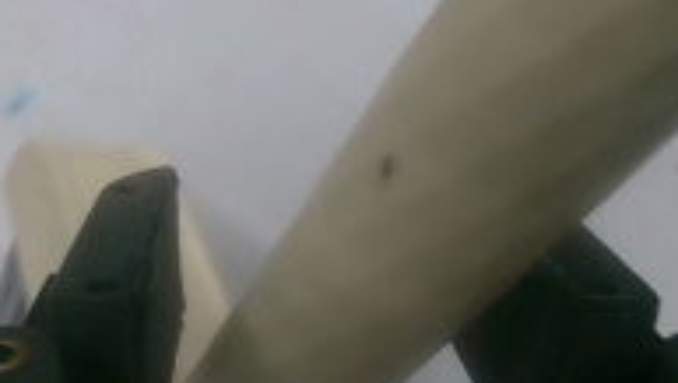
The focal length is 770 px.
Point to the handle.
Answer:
[570, 82]

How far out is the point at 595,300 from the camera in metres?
0.07

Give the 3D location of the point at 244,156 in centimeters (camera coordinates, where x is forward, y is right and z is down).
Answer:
(23.5, -3.0, -1.1)

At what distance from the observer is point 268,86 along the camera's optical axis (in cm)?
25.1

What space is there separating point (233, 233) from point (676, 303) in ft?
0.40

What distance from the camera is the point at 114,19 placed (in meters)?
0.27

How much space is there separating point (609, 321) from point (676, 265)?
159mm

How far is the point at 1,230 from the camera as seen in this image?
8.55 inches

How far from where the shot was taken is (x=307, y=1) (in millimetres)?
274

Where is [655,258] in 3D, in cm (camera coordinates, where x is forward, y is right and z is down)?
(22.1, 8.7, 1.9)

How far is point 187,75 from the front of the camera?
253 mm

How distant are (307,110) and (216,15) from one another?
0.05 m

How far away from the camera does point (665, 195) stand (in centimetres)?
23.3

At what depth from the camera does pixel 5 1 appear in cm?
27.0
